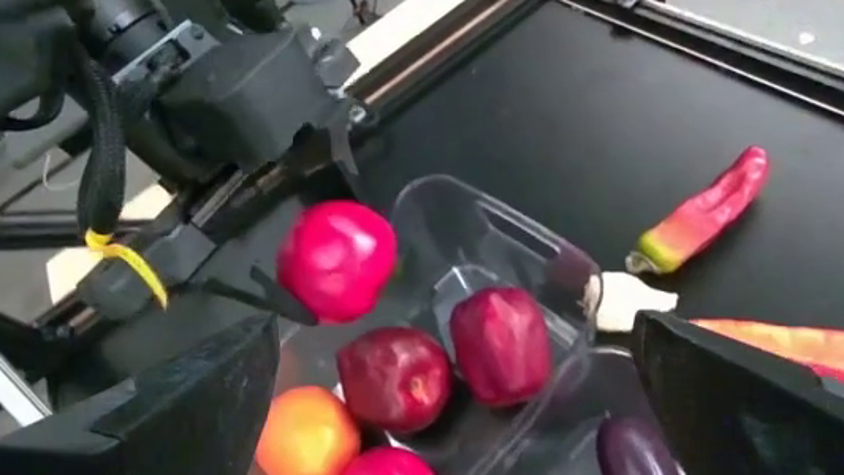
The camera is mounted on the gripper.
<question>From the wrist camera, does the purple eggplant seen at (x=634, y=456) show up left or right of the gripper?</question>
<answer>Right.</answer>
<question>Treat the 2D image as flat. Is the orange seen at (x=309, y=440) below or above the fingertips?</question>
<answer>Below.</answer>
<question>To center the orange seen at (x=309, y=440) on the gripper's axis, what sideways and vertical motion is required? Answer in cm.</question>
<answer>8.5cm to the left, 18.9cm down.</answer>
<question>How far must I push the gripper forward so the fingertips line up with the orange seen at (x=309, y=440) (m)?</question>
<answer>0.183m.</answer>
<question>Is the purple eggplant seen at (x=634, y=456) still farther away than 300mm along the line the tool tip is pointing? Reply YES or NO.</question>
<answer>NO.</answer>
